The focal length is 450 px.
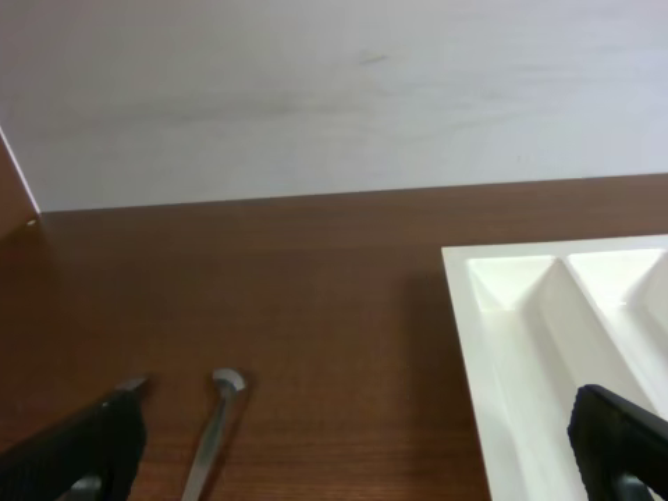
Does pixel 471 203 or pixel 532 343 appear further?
pixel 471 203

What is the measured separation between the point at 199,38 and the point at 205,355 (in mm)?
384

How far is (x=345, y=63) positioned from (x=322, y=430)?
422mm

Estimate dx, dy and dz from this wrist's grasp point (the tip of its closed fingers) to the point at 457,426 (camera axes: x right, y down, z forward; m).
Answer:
(0.074, 0.078, 0.188)

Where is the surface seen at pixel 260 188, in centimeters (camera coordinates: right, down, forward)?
(-9.9, -8.5, 63.0)

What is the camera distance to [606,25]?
48.9 centimetres

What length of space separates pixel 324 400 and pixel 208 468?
0.085 metres

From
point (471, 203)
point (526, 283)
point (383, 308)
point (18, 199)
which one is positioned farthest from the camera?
point (18, 199)

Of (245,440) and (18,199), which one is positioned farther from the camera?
(18,199)

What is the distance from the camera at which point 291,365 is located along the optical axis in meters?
0.350

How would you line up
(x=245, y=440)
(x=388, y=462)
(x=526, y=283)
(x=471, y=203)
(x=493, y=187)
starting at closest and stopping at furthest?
(x=388, y=462) → (x=245, y=440) → (x=526, y=283) → (x=471, y=203) → (x=493, y=187)

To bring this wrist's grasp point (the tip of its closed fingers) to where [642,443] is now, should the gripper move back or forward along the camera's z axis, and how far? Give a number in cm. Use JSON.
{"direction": "back", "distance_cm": 2.6}

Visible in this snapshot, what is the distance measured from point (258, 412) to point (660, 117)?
57.1cm

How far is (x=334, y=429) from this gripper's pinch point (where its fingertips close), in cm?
21.5

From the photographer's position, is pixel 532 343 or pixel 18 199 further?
pixel 18 199

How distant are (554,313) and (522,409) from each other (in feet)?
0.303

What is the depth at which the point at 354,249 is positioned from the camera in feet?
1.606

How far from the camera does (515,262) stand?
0.353 m

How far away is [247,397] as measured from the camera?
32.8cm

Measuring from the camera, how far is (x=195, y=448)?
0.296 meters

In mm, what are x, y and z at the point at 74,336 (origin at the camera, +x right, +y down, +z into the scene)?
(-232, 77, 418)

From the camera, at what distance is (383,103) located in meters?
0.560

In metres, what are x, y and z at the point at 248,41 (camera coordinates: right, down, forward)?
(-0.101, -0.249, 0.542)

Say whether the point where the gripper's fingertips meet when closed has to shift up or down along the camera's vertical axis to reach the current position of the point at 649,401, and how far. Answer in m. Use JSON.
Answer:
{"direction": "down", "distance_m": 0.046}

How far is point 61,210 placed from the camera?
0.683 m

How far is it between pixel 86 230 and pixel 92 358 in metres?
0.287

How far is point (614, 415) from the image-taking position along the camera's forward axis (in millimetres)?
77
